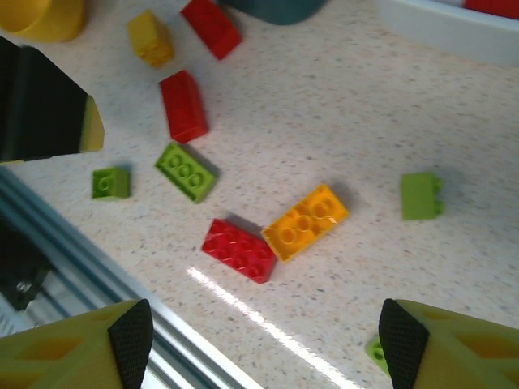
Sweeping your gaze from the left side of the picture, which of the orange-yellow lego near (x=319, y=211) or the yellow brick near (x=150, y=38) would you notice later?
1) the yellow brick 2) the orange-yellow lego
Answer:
2) the orange-yellow lego
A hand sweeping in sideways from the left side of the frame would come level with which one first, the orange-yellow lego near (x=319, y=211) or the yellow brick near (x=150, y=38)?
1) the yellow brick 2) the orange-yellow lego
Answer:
1) the yellow brick
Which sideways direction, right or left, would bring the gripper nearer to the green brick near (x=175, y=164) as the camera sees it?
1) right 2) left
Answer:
2) left
